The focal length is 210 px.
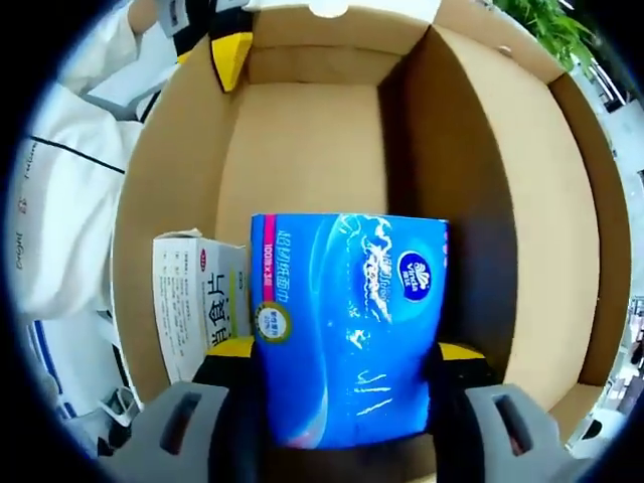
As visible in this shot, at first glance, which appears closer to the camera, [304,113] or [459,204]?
[459,204]

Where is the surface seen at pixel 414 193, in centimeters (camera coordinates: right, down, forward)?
(5.8, -3.9, 15.0)

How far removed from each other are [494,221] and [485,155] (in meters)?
0.031

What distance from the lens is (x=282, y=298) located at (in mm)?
80

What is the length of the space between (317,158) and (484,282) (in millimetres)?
137

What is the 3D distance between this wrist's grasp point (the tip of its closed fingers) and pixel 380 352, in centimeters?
5.0

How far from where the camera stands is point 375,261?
0.083m

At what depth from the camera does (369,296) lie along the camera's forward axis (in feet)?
0.265

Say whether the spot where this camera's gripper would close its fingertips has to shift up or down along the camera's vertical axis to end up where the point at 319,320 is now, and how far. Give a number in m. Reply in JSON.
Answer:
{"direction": "up", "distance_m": 0.026}

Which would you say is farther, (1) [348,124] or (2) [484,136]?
(1) [348,124]

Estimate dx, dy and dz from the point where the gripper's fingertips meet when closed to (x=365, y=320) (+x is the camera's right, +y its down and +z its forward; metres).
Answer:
(0.000, -0.026, -0.048)

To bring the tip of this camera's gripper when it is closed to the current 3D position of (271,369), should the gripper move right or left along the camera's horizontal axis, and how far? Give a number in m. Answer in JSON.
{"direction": "left", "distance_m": 0.040}

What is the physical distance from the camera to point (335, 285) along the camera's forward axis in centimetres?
8.0

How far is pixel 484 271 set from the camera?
0.261 ft

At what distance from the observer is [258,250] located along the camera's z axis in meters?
0.082

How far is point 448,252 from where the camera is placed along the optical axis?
88mm

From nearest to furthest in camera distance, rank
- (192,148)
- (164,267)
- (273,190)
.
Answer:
(164,267), (192,148), (273,190)

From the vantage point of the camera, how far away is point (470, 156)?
0.084 metres

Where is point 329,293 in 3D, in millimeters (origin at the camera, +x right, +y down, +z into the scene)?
(-3, 19, 80)

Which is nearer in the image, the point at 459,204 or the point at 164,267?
the point at 164,267

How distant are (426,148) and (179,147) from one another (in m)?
0.151

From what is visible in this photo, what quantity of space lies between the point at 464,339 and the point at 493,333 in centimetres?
2.2

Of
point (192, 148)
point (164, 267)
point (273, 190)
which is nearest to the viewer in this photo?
point (164, 267)

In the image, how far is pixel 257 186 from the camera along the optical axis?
0.145 metres

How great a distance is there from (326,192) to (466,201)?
9.5cm

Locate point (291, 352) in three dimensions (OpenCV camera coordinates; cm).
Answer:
(-1.9, 4.4, 7.7)

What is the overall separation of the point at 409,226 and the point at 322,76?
0.534 feet
